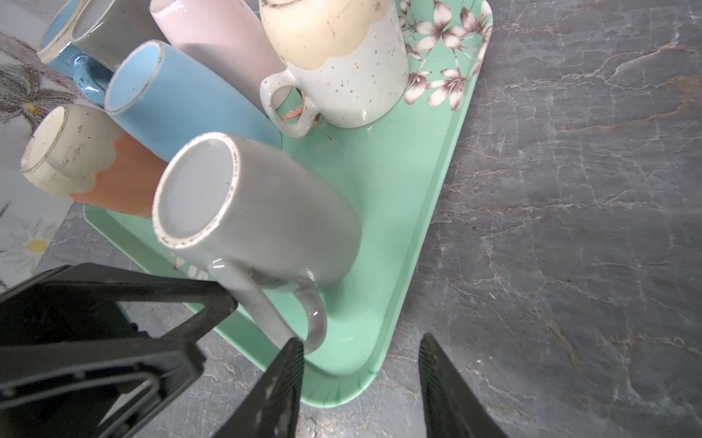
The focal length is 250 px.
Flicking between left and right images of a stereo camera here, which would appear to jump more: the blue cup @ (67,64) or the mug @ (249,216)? The mug
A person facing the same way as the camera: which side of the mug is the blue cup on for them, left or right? Left
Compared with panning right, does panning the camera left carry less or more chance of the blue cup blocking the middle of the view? More
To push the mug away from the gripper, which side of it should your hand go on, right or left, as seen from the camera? Right
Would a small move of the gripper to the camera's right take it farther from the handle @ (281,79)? Yes
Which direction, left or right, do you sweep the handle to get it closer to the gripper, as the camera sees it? Right
